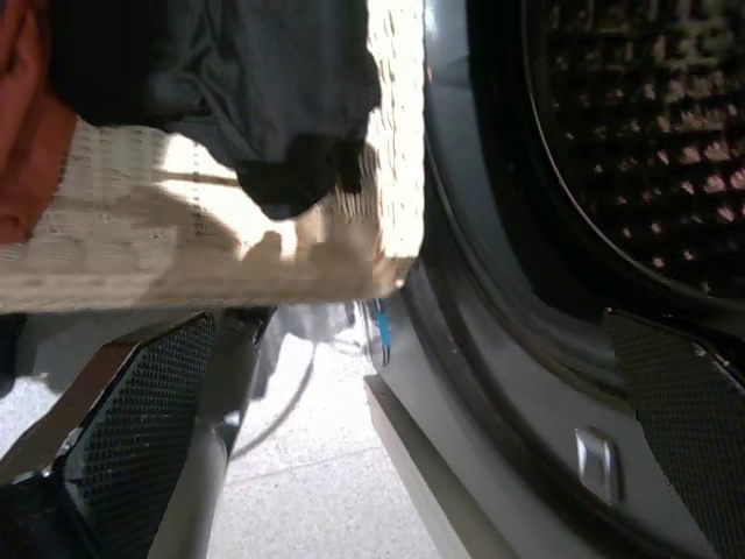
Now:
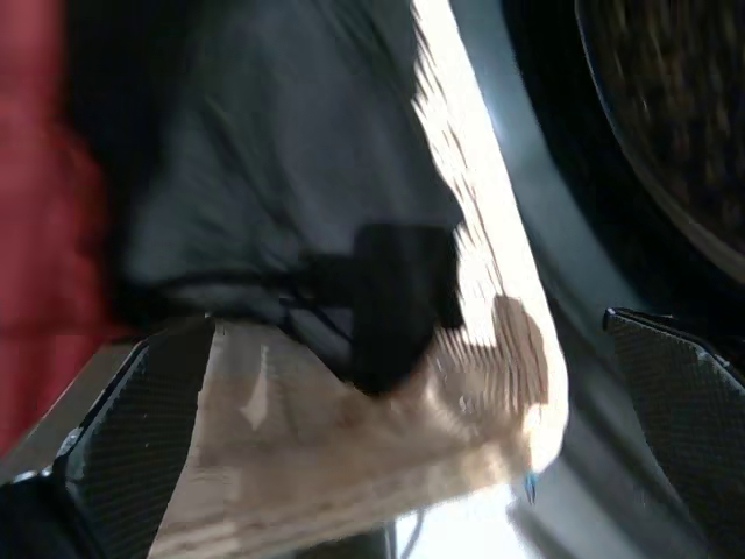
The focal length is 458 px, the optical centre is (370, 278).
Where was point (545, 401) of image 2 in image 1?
[400, 252]
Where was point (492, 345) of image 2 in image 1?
[376, 207]
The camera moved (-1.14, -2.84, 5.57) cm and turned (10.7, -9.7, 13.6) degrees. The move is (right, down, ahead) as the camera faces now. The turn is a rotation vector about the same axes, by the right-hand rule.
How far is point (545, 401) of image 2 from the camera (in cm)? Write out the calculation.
Match in image 1: (400, 252)
Lens distortion: small
With the camera's turn undone = (400, 252) rotated by (-10.7, 9.7, -13.6) degrees = (482, 322)
Parallax in y = 322 - 401 = -79 px
Pixels from centre = 322 - 278 = 44 px
Depth = (focal length · move down - pixels from centre · move ahead) / parallax = (458 · (-2.84) - 44 · 5.57) / (-79) = (-1300.72 - 245.08) / (-79) = -1545.8 / (-79) = 19.6 cm
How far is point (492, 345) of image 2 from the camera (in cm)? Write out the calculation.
Match in image 1: (376, 207)
Lens distortion: small
With the camera's turn undone = (376, 207) rotated by (-10.7, 9.7, -13.6) degrees = (447, 283)
Parallax in y = 283 - 345 = -62 px
Pixels from centre = 283 - 278 = 5 px
Depth = (focal length · move down - pixels from centre · move ahead) / parallax = (458 · (-2.84) - 5 · 5.57) / (-62) = (-1300.72 - 27.85) / (-62) = -1328.57 / (-62) = 21.4 cm
